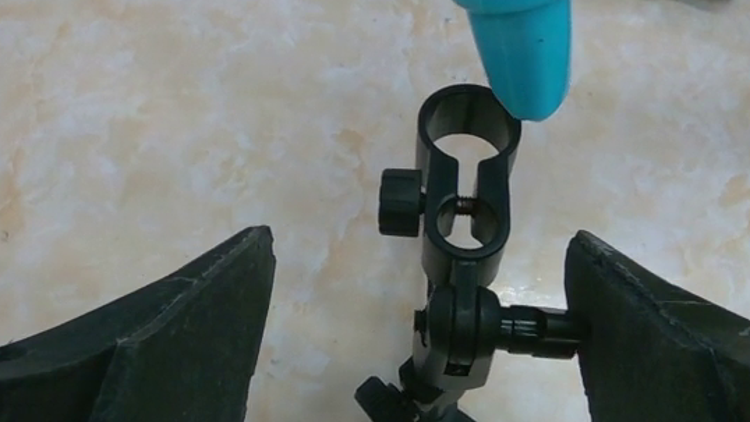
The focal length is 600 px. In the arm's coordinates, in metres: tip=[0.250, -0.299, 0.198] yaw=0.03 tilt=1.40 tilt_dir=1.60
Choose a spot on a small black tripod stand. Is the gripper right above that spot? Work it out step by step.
Small black tripod stand: at (466, 327)
Where the gripper would land: (412, 246)
Error right in the image: about 0.012 m
Error up in the image: about -0.022 m
Image right, in the arm's axes = (cos(yaw), sin(yaw)) = (cos(0.03), sin(0.03)) = (1.000, 0.030)
Image up, in the arm's axes = (-sin(yaw), cos(yaw)) = (-0.030, 1.000)
Move = error right * image right + error up * image up = 0.012 * (1.000, 0.030) + (-0.022) * (-0.030, 1.000) = (0.013, -0.022) m
Target = tip + move = (0.250, -0.299) + (0.013, -0.022) = (0.263, -0.321) m
Length of the move = sqrt(0.013^2 + (-0.022)^2) = 0.026 m
Lined up (within 0.02 m)? 0.026 >= 0.02, so no
